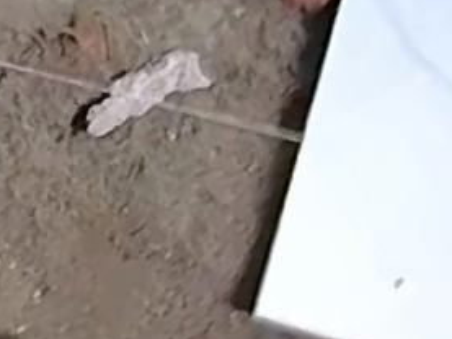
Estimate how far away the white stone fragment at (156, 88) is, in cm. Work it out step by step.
Edge pixels: (85, 118), (200, 65)
Actual size ≈ 9.8 cm
Apparent size = sqrt((200 - 85)^2 + (118 - 65)^2) = 127 px
Focal length ≈ 910 px
Depth = focal length * actual size / apparent size = 910 * 9.8 / 127 = 70.2 cm
